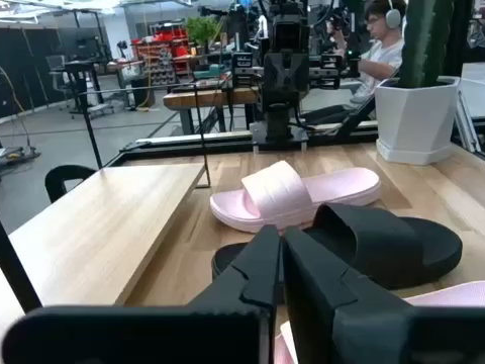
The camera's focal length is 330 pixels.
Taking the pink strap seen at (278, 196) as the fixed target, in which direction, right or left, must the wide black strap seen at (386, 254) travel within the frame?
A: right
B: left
B: left

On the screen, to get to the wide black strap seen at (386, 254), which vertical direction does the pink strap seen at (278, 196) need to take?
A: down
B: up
A: down

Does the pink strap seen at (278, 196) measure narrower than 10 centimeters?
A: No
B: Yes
B: Yes

